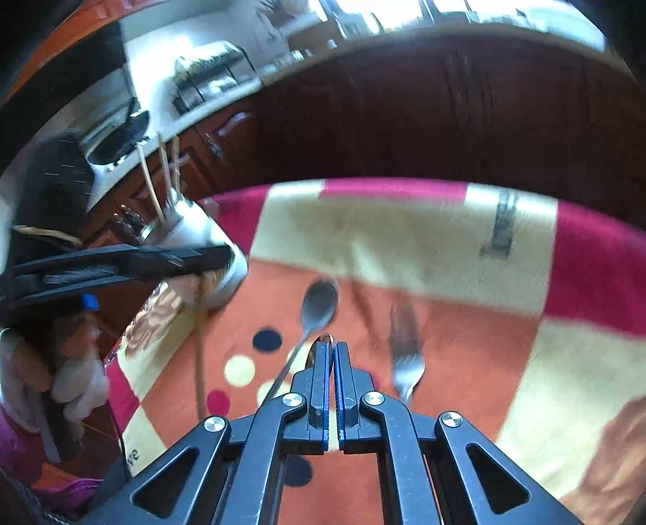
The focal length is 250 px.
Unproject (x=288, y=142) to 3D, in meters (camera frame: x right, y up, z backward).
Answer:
(-0.176, 0.702, -1.056)

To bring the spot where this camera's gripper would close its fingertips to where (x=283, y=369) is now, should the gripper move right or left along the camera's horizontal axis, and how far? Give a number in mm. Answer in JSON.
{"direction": "left", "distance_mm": 39}

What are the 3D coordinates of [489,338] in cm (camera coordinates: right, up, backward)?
(12.2, -3.8, -15.4)

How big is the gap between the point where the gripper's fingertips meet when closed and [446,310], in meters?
0.110

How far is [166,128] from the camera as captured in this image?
60.5cm

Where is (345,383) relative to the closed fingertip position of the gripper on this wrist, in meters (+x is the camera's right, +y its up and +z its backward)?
(0.007, -0.001, 0.039)

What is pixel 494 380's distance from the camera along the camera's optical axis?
13.8cm

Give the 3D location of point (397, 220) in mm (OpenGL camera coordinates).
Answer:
(67, 61, -219)

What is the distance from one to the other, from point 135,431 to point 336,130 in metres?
1.115

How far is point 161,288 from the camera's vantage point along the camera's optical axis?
16.91 inches

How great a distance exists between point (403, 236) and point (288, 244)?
5.70 inches

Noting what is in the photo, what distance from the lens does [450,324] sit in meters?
0.175

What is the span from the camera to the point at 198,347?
0.272 m

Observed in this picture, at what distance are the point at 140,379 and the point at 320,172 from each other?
113.5cm

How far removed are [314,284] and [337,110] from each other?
0.874 m

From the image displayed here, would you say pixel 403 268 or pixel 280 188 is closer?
pixel 403 268

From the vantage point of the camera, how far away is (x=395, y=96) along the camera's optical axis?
63.6 cm

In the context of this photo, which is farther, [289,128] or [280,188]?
[289,128]

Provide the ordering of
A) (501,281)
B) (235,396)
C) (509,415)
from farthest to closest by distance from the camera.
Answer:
(235,396)
(501,281)
(509,415)

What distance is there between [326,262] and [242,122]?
94.9cm

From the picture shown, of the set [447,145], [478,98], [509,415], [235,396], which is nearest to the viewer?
[509,415]

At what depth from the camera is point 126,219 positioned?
0.619 m

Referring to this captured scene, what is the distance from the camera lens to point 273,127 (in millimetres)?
971

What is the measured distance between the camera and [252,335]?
253 mm

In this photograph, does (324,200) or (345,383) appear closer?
(345,383)

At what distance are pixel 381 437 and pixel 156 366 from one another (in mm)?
342

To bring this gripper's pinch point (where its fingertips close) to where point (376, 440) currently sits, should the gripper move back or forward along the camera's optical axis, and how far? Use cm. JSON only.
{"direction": "back", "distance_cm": 6.4}
